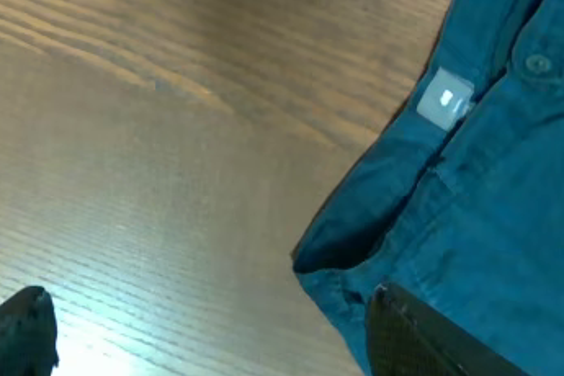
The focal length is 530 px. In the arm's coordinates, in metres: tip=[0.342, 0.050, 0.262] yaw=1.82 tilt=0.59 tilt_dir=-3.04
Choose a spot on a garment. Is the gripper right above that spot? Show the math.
Garment: at (528, 203)
Spot straight below the gripper: (170, 225)
Gap right in the picture ≈ 0.257 m
Gap up in the picture ≈ 0.017 m
Picture right, in the arm's axes = (cos(yaw), sin(yaw)) = (cos(1.82), sin(1.82)) = (-0.247, 0.969)
Picture up, in the arm's axes = (-sin(yaw), cos(yaw)) = (-0.969, -0.247)
Move = gap right × picture right + gap up × picture up = 0.257 × (-0.247, 0.969) + 0.017 × (-0.969, -0.247) = (-0.080, 0.245) m
Target = tip + move = (0.342, 0.050) + (-0.080, 0.245) = (0.262, 0.295) m
Distance to move = √((-0.080)² + 0.245²) = 0.258 m
Lined up (within 0.02 m)? 0.258 ≥ 0.02, so no
